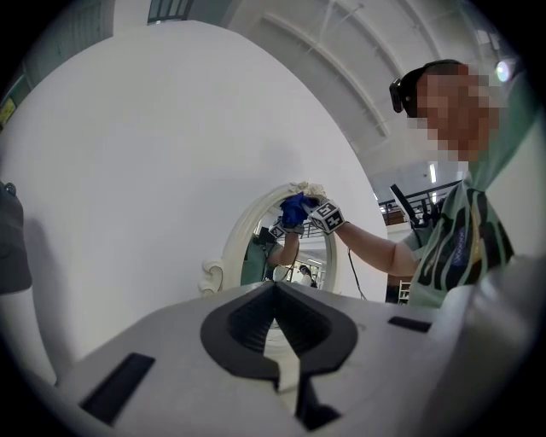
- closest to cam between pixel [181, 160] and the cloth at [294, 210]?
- pixel [181, 160]
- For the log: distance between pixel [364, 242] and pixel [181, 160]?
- 661 millimetres
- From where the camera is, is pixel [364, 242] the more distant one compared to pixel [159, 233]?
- yes
